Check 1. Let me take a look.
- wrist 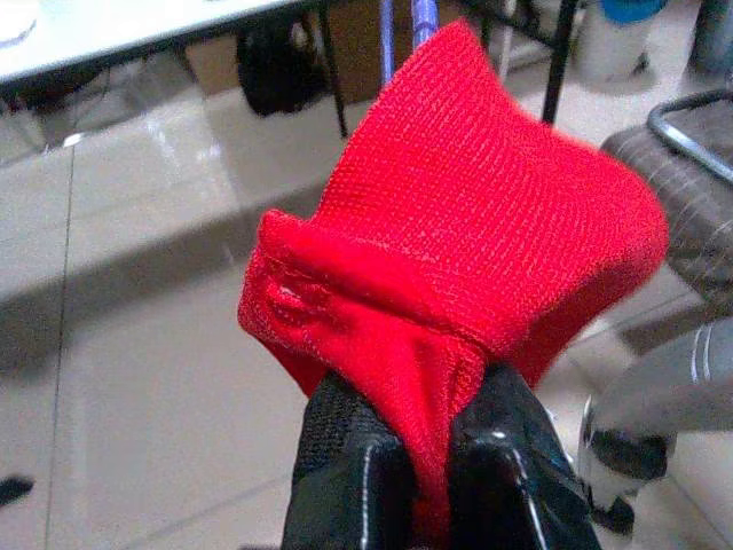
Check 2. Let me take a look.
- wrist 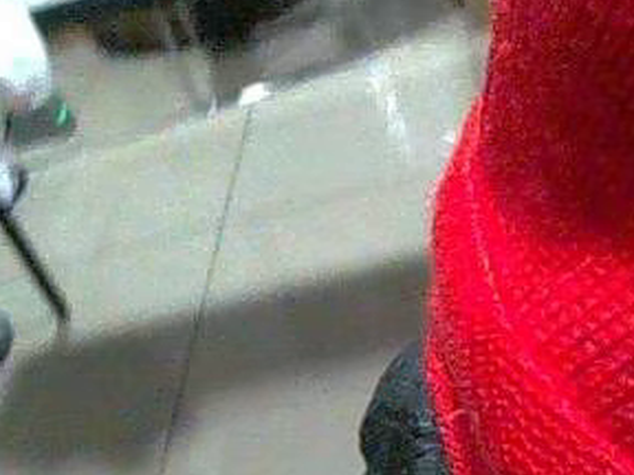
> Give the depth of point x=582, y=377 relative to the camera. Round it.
2 inches.
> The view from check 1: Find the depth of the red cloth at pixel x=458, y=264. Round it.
3 inches.
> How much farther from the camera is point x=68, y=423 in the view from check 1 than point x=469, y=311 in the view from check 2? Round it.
36 inches.
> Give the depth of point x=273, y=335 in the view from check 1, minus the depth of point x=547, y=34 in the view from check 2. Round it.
1 inch.
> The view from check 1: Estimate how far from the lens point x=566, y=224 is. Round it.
3 inches.
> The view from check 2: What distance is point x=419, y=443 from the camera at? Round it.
3 inches.
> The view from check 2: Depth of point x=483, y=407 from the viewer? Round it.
2 inches.
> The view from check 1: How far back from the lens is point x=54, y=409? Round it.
39 inches.
